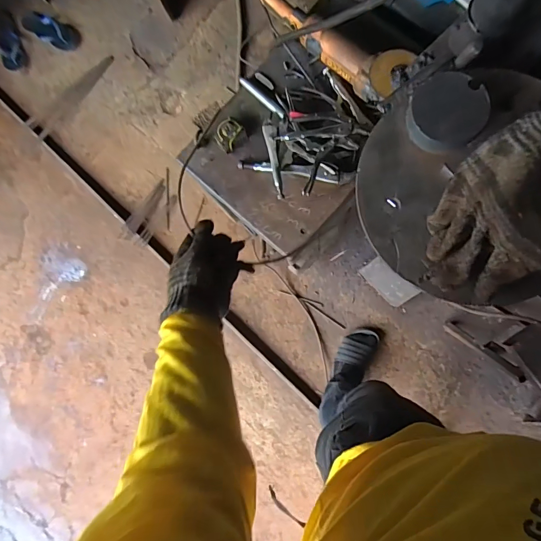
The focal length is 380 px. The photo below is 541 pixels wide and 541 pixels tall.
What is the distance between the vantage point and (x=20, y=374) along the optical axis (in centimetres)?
151.5

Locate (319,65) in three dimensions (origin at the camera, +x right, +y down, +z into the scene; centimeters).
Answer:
(9.9, -41.2, 74.9)

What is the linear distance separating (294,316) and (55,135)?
106.6cm

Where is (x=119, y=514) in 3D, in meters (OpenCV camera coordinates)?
(-0.089, 0.144, 0.228)

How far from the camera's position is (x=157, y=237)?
1.323 metres

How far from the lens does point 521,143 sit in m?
0.299

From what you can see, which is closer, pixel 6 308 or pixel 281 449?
pixel 281 449

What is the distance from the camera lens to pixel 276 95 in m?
0.748

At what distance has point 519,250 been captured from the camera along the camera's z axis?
0.310 meters

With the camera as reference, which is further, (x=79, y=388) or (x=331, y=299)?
(x=79, y=388)

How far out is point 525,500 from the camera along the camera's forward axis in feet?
0.808

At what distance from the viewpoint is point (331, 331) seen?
1.237 metres

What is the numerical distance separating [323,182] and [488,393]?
91.2 centimetres

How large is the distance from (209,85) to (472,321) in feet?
3.828

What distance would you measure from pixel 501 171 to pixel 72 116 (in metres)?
1.477

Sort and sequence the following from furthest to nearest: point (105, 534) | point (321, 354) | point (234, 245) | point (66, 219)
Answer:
point (66, 219)
point (321, 354)
point (234, 245)
point (105, 534)

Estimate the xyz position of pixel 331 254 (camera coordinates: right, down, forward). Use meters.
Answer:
(0.199, -0.053, 1.233)

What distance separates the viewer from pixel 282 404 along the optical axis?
127.2cm

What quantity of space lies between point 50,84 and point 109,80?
0.219 metres

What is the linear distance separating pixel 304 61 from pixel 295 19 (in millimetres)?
77

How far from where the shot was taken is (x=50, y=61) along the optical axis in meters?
1.382

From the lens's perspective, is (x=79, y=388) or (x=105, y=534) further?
(x=79, y=388)

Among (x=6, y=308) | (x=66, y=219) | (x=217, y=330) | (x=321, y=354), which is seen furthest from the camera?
(x=6, y=308)
